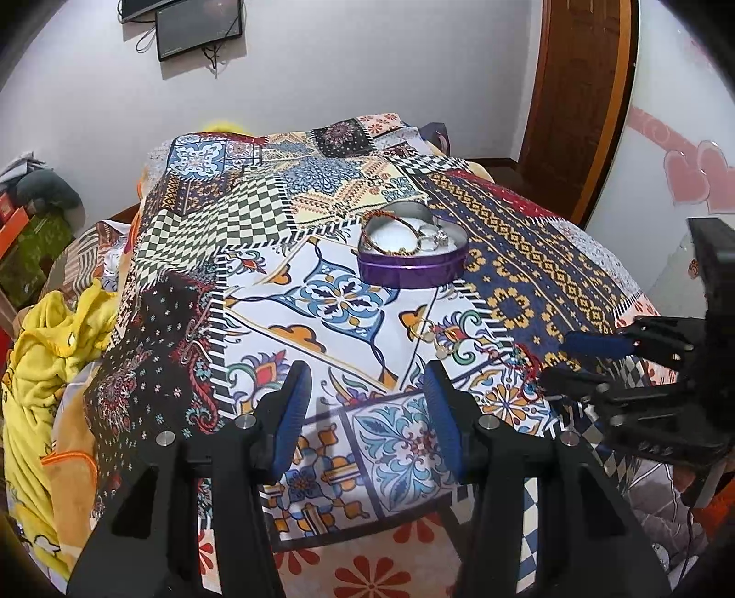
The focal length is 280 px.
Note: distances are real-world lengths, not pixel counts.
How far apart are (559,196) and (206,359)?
2141mm

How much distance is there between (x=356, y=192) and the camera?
0.340 meters

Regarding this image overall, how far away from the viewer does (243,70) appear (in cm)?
89.4

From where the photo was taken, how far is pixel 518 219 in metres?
0.304

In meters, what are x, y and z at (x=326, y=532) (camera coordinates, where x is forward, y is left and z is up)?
(0.107, 0.022, -0.122)

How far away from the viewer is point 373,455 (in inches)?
5.29

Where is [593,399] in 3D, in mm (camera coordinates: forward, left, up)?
(111, -123, -56)

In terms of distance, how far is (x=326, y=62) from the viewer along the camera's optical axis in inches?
40.00

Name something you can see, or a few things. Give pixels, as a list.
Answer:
- dark screen (200, 23)
- brown wooden door (578, 92)

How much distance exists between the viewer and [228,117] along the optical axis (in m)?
1.036

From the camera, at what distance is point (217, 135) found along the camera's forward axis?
0.558 meters

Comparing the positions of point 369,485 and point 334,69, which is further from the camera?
point 334,69

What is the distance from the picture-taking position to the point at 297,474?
0.128m

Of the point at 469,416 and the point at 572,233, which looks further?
the point at 572,233

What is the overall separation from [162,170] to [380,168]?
46.5cm

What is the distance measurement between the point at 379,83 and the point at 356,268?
4.722 ft

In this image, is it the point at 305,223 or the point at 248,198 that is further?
the point at 248,198

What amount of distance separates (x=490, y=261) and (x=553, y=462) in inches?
8.96
